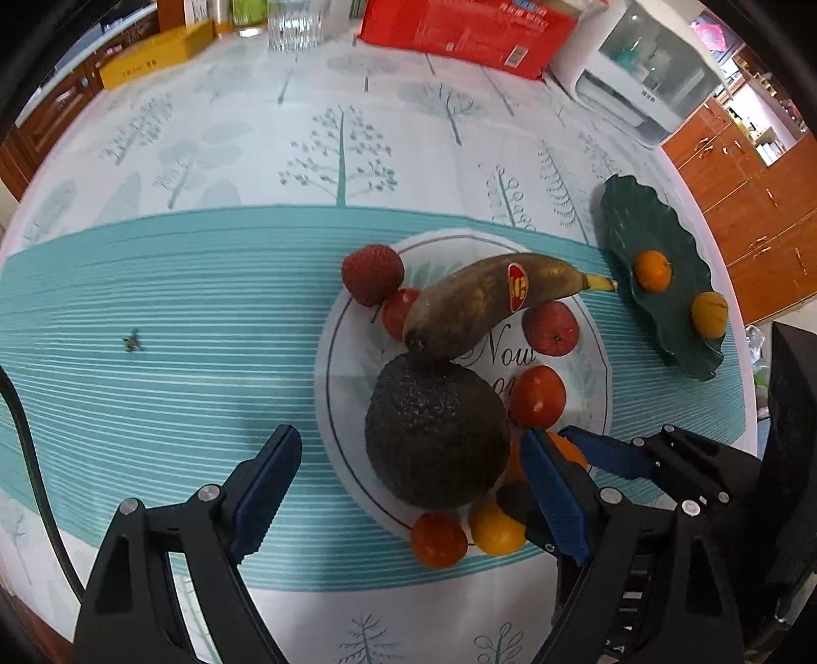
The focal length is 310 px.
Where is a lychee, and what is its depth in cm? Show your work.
Pixel: (372, 273)
Edge pixels: (348, 291), (398, 256)
Size in the image = √((398 − 348)² + (291 − 256)²) = 61 px
True size ≈ 3.1 cm
Distance = focal length × true size ÷ size in the image = 310 × 3.1 ÷ 61 = 15.8 cm
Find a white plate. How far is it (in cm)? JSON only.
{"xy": [586, 387], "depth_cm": 19.2}
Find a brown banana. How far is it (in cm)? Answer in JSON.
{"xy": [489, 296], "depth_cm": 13.5}
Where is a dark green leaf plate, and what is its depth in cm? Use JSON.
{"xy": [658, 245], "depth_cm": 26.1}
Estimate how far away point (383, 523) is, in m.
0.143
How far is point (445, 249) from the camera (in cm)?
19.4
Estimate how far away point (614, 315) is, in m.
0.218
